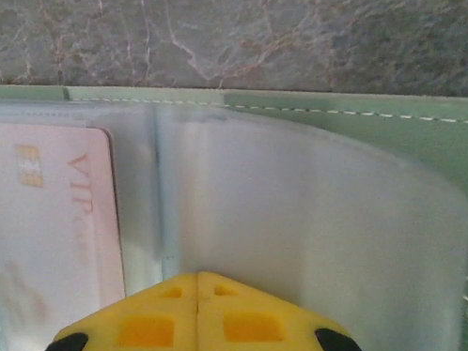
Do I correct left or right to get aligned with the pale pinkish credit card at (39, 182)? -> left
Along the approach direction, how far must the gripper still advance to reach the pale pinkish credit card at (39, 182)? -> roughly 24 millimetres
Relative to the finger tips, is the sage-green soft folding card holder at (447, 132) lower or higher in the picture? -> higher
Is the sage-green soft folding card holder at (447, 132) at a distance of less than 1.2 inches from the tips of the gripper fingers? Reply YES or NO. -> NO
